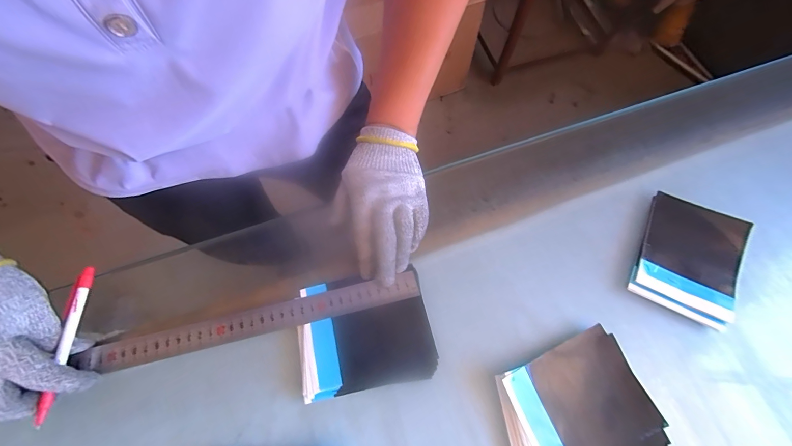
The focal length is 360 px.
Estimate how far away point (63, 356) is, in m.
0.320
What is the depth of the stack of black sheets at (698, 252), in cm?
39.2
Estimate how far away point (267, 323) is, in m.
0.353
